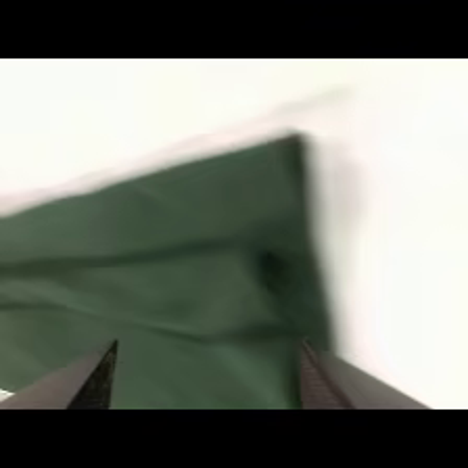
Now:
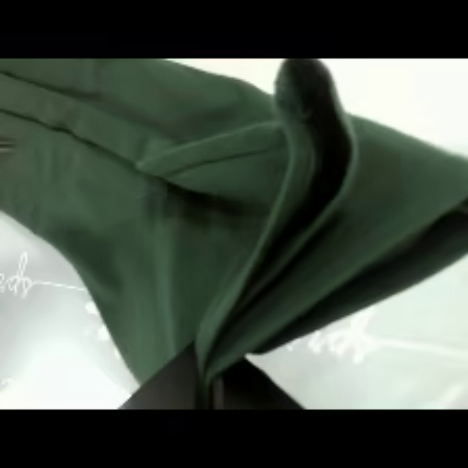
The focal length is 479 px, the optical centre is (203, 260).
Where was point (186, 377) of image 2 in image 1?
on the gripper
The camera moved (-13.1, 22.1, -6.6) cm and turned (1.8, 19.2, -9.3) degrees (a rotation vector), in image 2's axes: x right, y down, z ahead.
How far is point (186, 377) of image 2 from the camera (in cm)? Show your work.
In image 1: it moves with the camera, so can't triangulate
Estimated depth ≈ 15.6 cm
